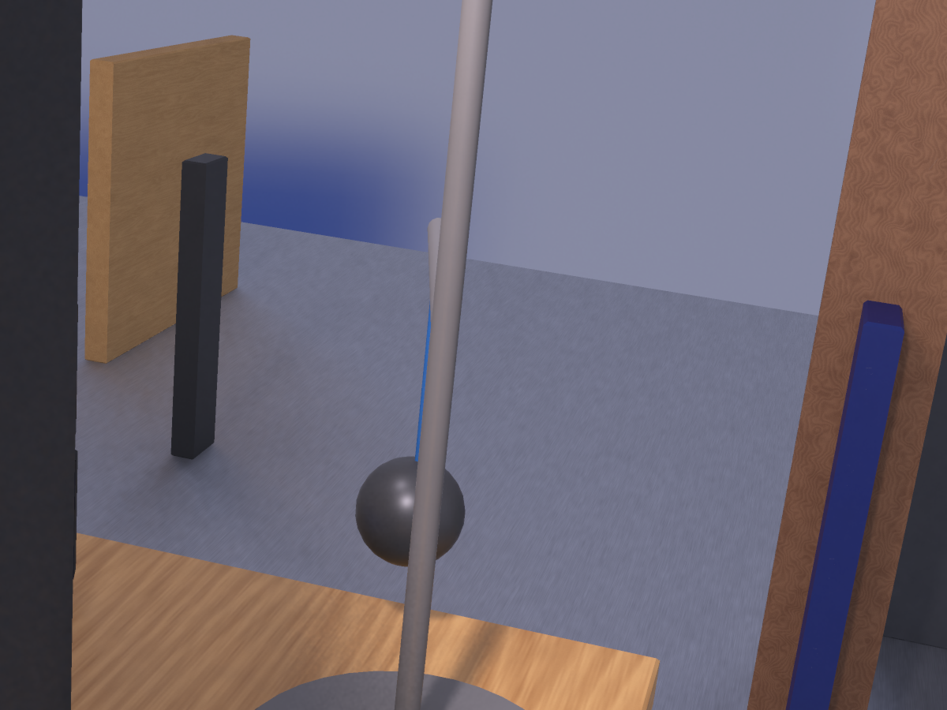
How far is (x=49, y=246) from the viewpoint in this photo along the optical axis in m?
0.426

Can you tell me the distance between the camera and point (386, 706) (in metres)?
0.660

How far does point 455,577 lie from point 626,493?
0.625 m

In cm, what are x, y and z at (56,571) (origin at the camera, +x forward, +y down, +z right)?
(49.4, 7.4, -14.2)

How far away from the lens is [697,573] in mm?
2932

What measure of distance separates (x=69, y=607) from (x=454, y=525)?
0.664ft

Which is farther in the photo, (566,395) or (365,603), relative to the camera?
(566,395)

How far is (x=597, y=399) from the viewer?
388.2 centimetres

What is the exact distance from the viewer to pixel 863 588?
176.5 cm

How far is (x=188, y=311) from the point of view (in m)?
3.119

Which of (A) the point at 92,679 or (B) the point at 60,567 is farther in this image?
(A) the point at 92,679

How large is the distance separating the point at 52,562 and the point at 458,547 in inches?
97.64

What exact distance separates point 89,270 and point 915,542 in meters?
2.142

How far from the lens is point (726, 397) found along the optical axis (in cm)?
401.0

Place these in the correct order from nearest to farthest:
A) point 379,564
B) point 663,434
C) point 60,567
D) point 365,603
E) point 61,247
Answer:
point 61,247 < point 60,567 < point 365,603 < point 379,564 < point 663,434

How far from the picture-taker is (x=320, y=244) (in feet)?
16.977

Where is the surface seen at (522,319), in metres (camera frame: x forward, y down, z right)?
(4.529, -0.110, 0.152)
